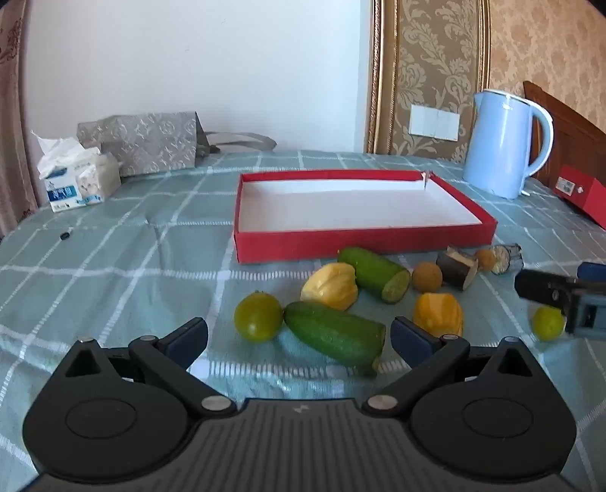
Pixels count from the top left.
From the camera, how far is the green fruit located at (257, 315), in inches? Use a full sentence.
In this image, the depth of the green fruit located at (257, 315) is roughly 7.1 in.
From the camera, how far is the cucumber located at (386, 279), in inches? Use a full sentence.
In this image, the depth of the cucumber located at (386, 279) is roughly 8.5 in.
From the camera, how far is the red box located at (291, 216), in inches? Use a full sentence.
In this image, the depth of the red box located at (291, 216) is roughly 14.0 in.
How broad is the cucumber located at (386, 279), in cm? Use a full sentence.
The breadth of the cucumber located at (386, 279) is about 3.1 cm.
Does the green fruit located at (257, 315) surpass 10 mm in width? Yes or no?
yes
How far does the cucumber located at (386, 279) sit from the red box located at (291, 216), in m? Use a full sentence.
Measured in 3D, the distance from the red box located at (291, 216) to the cucumber located at (386, 279) is 0.173 m.
